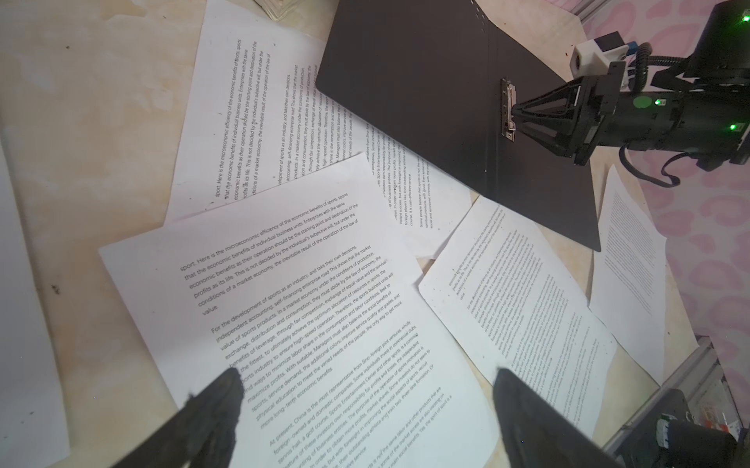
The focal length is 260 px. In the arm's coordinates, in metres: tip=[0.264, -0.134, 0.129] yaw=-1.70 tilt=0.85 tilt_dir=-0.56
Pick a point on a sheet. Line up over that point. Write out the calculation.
Sheet: pixel (498, 286)
Spot straight below the gripper: (295, 349)
Gap right in the image ~ 0.228 m
Gap up in the image ~ 0.052 m
Image right, in the arm's axes = (cos(yaw), sin(yaw)) = (cos(-1.70), sin(-1.70)) = (-0.129, -0.992)
Image up, in the arm's axes = (-sin(yaw), cos(yaw)) = (0.992, -0.129)
Move = gap right * image right + gap up * image up = 0.228 * (-0.129, -0.992) + 0.052 * (0.992, -0.129) = (0.022, -0.233) m
New position = tip + move = (0.264, -0.134) + (0.022, -0.233) = (0.286, -0.367) m
Length of the move = sqrt(0.022**2 + (-0.233)**2) = 0.234 m
Already lined up (within 0.02 m)? 0.234 >= 0.02, so no
